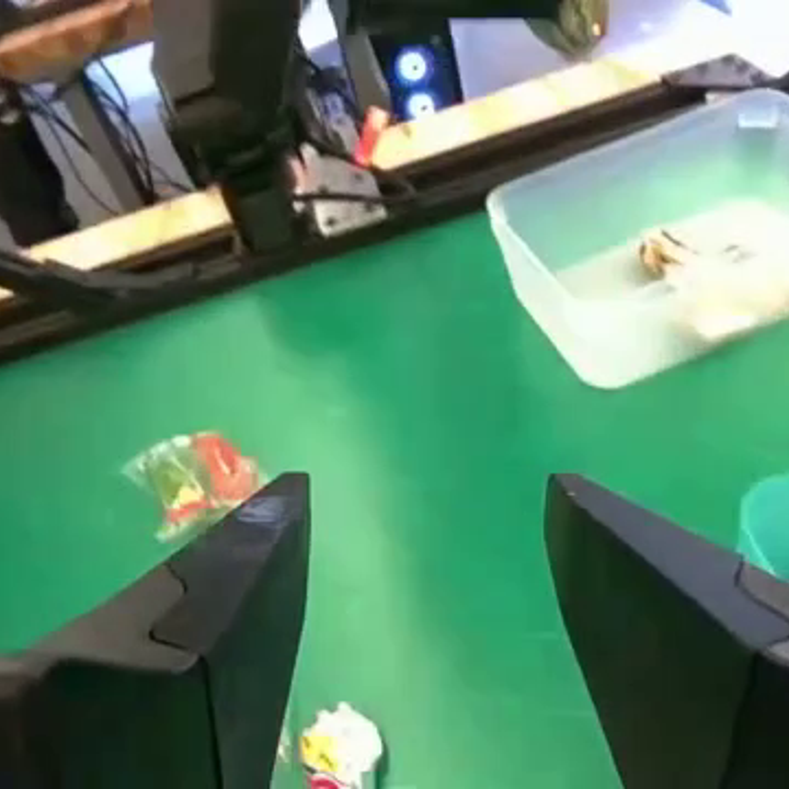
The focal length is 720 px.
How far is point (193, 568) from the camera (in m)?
0.073
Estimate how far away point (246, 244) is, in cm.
52.5
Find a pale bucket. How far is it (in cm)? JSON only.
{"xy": [700, 229], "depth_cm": 43.9}
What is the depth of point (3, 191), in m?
1.659
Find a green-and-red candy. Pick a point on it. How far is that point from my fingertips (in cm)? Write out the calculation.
Where the fingertips would meet: at (448, 515), depth ~ 10.9 cm
Green-and-red candy: at (189, 481), depth ~ 38.8 cm
Forward = object depth - fingertip depth = 38.8 - 10.9 = 27.9 cm
Right of the fingertips ~ -11.3 cm
Down from the fingertips ~ 2.9 cm
Straight-line distance = sqrt(forward**2 + right**2 + down**2) = sqrt(27.9**2 + (-11.3)**2 + 2.9**2) = 30.2 cm
